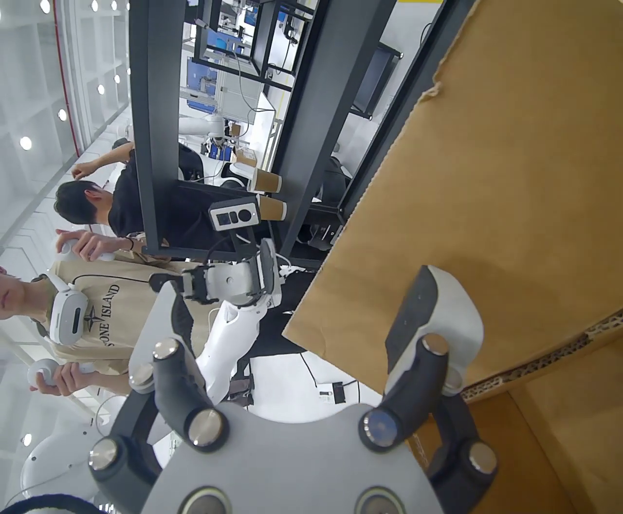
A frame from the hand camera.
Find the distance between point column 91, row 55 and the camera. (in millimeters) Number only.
3436
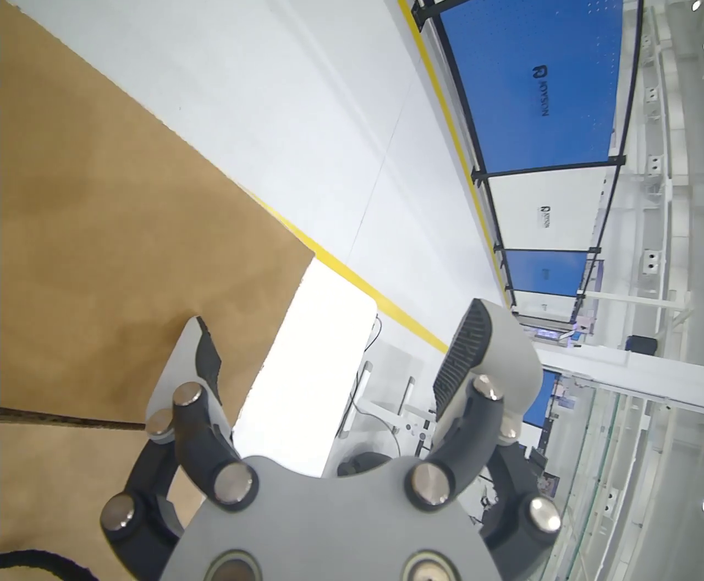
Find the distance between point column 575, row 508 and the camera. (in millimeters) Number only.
4416
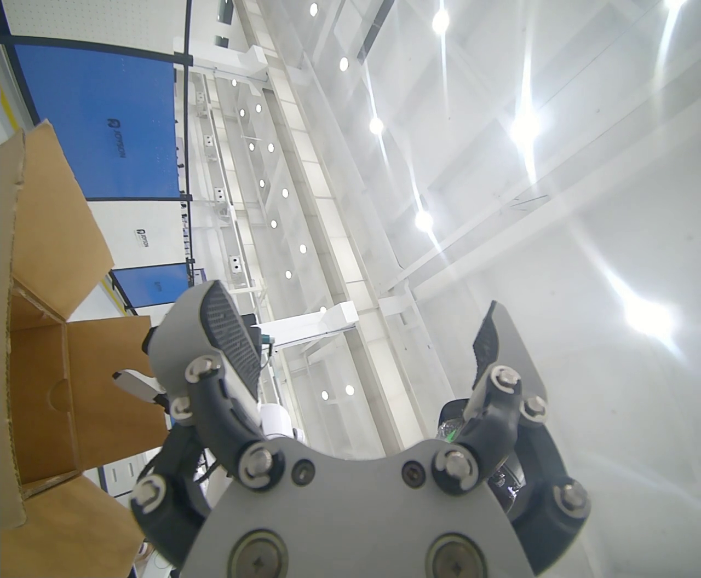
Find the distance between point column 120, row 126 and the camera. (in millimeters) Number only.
1907
